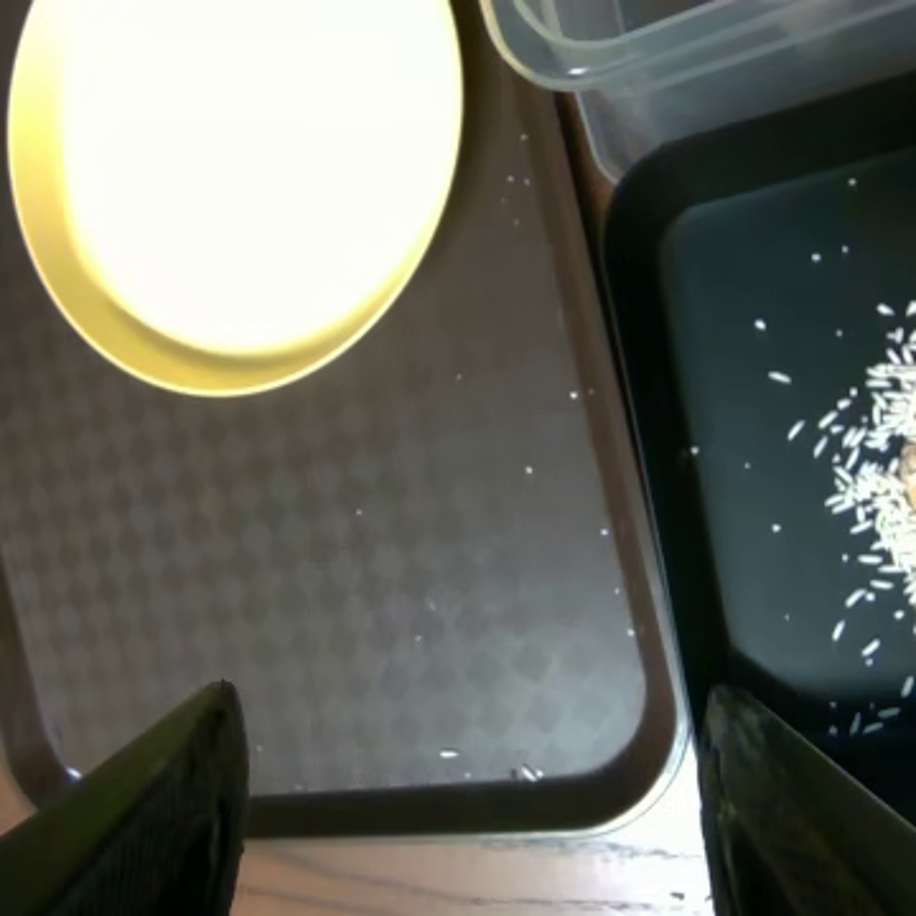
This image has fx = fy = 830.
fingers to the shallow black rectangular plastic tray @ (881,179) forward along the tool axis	0.17 meters
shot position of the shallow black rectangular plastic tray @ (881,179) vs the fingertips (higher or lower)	higher
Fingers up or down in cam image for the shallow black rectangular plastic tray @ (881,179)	up
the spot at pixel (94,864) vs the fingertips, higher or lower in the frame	lower
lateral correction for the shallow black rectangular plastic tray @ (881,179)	right by 0.12 meters
